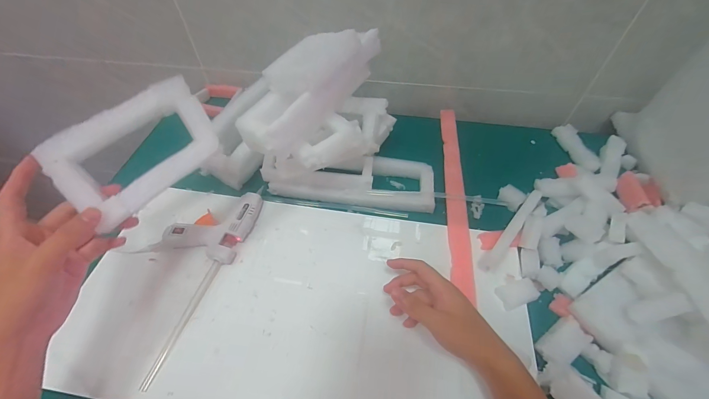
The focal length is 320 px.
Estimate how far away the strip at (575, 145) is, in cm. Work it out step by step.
Edge pixels: (557, 126), (594, 172)
True size: about 11.0 cm
Size in the image = sqrt((594 - 557)^2 + (172 - 126)^2) = 59 px
Depth = focal length * true size / size in the image = 320 * 11.0 / 59 = 59.7 cm
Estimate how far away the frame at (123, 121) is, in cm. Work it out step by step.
Edge pixels: (63, 195), (200, 102)
True size: about 17.1 cm
Size in the image = sqrt((200 - 63)^2 + (195 - 102)^2) = 166 px
Depth = focal length * true size / size in the image = 320 * 17.1 / 166 = 33.0 cm
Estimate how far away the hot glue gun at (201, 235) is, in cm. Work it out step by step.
Edge pixels: (147, 250), (263, 201)
True size: about 19.5 cm
Size in the image = sqrt((263 - 147)^2 + (250 - 201)^2) = 126 px
Depth = focal length * true size / size in the image = 320 * 19.5 / 126 = 49.5 cm
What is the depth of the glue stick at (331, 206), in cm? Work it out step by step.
Edge pixels: (272, 198), (408, 215)
True size: about 23.1 cm
Size in the image = sqrt((408 - 272)^2 + (215 - 198)^2) = 137 px
Depth = focal length * true size / size in the image = 320 * 23.1 / 137 = 54.0 cm
